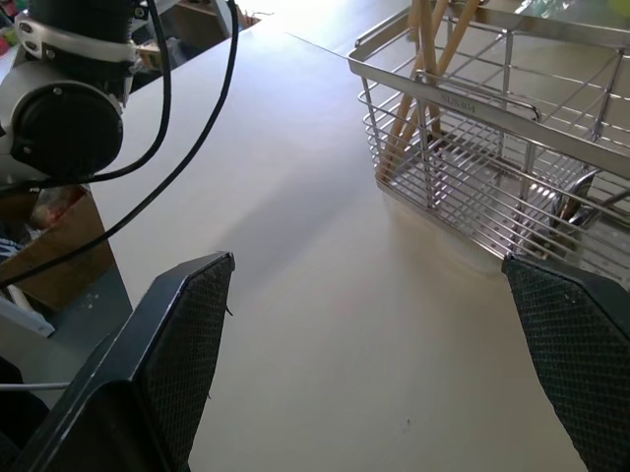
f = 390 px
| 3D distance between the surface at (307, 77) and the surface at (605, 108) | 388 millimetres |
| nearer item, the surface at (86, 99) vs the surface at (307, 77) | the surface at (86, 99) |
| estimated 3D distance, the surface at (612, 413) to the surface at (86, 99) | 275 millimetres |
| Euclidean distance the surface at (438, 306) to the surface at (61, 25) | 303 millimetres |
